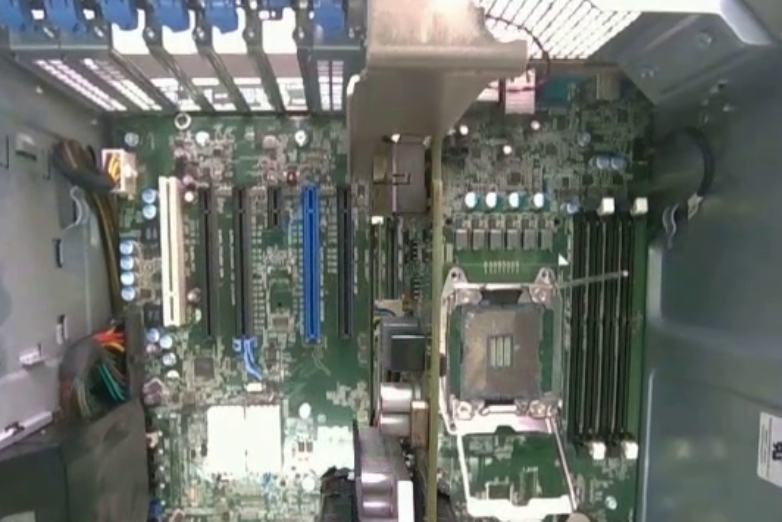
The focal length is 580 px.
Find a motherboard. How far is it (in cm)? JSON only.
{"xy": [255, 446], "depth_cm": 35.3}
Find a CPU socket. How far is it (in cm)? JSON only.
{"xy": [501, 347], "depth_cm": 35.5}
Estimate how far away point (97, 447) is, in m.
0.271
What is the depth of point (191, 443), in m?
0.356
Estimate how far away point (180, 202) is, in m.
0.339
